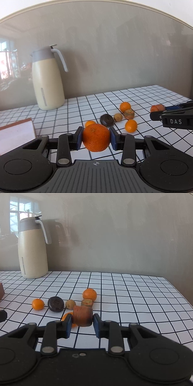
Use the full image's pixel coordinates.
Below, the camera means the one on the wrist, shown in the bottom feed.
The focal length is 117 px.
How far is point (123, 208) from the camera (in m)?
0.416
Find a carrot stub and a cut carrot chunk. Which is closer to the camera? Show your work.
Carrot stub: at (83, 315), depth ≈ 13.5 cm
Cut carrot chunk: at (87, 303), depth ≈ 29.2 cm
Depths: 13.5 < 29.2
Closer: carrot stub
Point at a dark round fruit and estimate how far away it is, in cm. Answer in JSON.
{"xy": [55, 304], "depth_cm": 28.8}
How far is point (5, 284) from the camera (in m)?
0.446
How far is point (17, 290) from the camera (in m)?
0.399
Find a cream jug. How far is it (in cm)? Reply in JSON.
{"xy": [32, 250], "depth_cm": 43.4}
